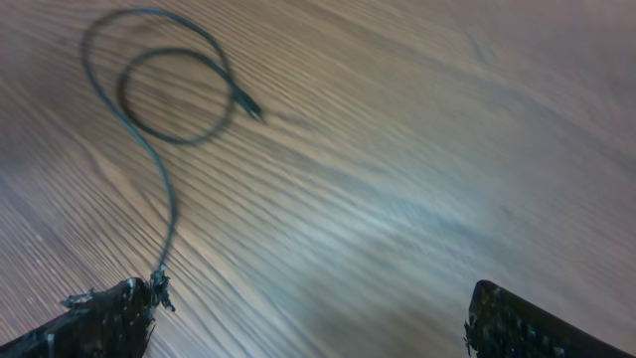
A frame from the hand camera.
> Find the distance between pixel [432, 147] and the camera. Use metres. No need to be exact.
That's 0.23 metres.
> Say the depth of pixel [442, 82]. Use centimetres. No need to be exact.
Looks like 24 centimetres.
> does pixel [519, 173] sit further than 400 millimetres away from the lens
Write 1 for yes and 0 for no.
0
